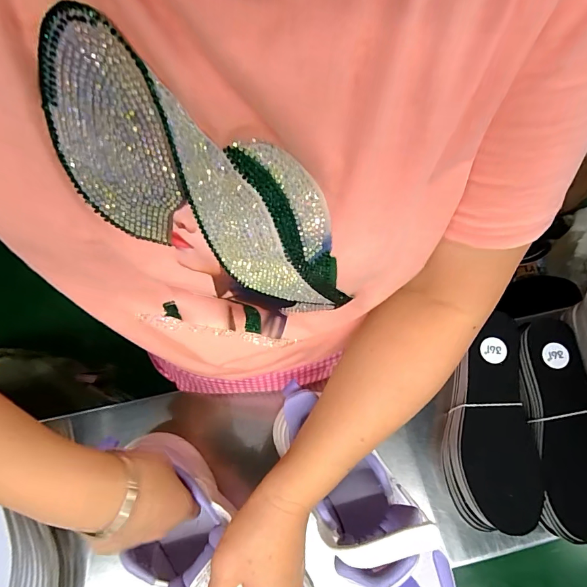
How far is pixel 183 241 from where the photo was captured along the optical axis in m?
0.202

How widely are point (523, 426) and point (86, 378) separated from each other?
3.213 ft

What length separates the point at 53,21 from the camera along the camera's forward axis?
5.82 inches

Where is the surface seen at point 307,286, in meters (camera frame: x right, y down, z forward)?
(0.008, -0.001, 0.203)

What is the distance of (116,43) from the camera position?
0.151m

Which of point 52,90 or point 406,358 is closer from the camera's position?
point 52,90

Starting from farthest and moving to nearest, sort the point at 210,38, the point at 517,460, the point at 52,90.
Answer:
the point at 517,460 > the point at 52,90 > the point at 210,38

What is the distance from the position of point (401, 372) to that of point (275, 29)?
19.1 centimetres

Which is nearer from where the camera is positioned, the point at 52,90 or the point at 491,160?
the point at 52,90

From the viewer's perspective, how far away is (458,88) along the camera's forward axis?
151 mm

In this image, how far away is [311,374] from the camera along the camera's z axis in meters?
0.385

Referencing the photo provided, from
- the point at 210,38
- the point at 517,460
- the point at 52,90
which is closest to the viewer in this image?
the point at 210,38

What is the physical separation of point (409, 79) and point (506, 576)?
45.5 cm

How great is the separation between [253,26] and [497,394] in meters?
0.355

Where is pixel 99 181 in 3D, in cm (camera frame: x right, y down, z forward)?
(-7.8, -4.3, 18.2)

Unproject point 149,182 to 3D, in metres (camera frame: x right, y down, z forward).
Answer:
(-0.059, -0.043, 0.184)

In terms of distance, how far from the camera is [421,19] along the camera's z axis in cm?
14.0

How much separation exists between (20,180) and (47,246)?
0.033 meters

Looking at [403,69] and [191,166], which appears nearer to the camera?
[403,69]

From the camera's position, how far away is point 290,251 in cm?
18.9

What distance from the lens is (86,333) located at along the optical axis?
146.2 centimetres

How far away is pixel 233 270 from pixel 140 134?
6.6cm

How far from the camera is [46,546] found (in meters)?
0.351
